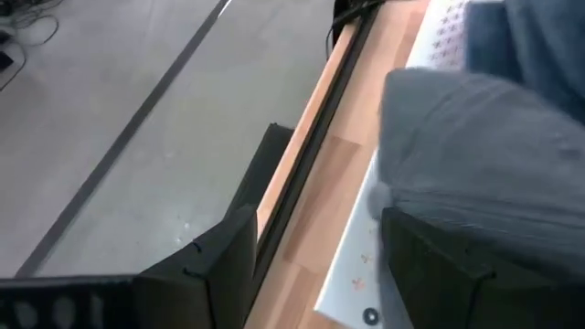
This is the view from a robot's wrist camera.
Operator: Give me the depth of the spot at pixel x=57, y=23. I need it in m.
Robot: 2.17 meters
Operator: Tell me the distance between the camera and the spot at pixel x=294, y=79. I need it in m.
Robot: 1.64 meters
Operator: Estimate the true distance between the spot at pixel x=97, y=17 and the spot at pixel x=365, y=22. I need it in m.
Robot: 2.41 meters
